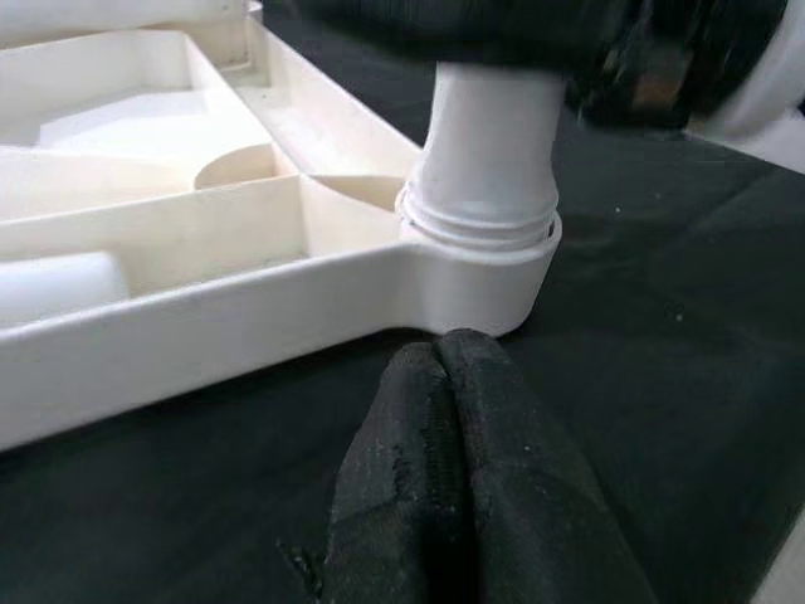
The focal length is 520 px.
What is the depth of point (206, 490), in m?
0.132
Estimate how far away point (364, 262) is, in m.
0.152
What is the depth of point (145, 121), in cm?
29.1
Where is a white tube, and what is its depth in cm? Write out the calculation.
Pixel: (482, 188)
Edge pixels: (422, 152), (550, 165)
Span in the image = √((550 − 422)² + (165 − 152)²) = 129 px
Physical span ≈ 3.9 cm
Depth = focal length × physical span / span in the image = 520 × 3.9 / 129 = 15.7 cm
